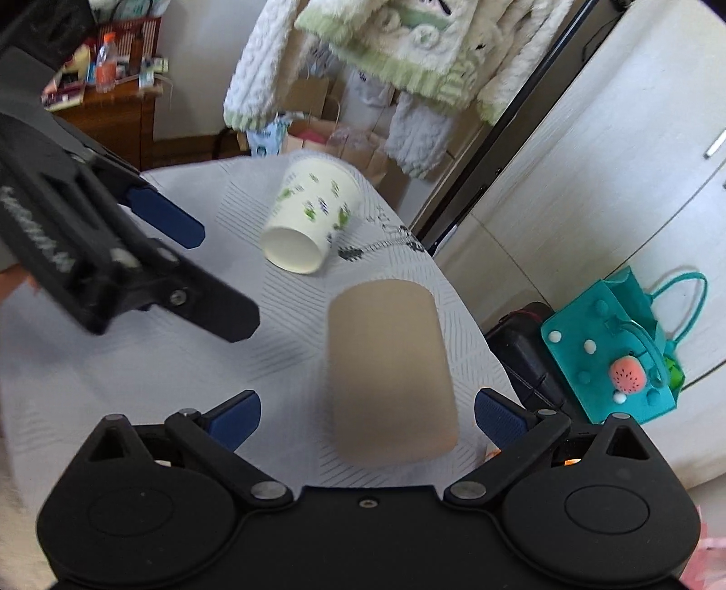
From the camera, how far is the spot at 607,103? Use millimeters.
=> About 465 mm
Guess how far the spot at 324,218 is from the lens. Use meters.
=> About 0.247 m
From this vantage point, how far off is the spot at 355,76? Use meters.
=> About 0.974 m
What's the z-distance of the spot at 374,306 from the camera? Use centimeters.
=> About 20.3 cm
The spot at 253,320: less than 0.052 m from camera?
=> No
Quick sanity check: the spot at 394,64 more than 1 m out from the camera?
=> No
